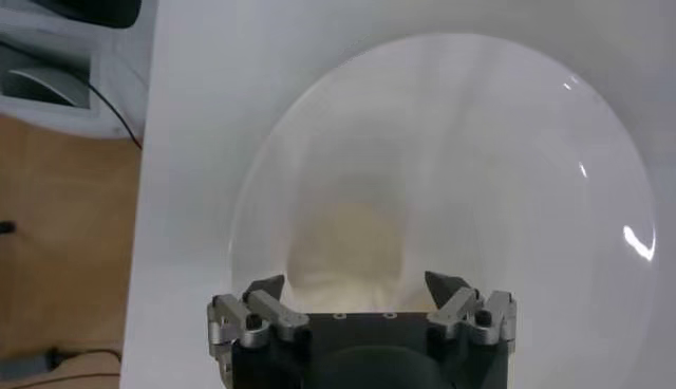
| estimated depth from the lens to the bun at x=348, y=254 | 25.3 centimeters. |
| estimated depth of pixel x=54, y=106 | 72.1 centimeters. |
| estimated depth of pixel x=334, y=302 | 25.3 centimeters. |
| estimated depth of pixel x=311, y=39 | 24.6 centimeters. |
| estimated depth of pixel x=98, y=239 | 98.5 centimeters. |
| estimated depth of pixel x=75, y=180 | 96.7 centimeters. |
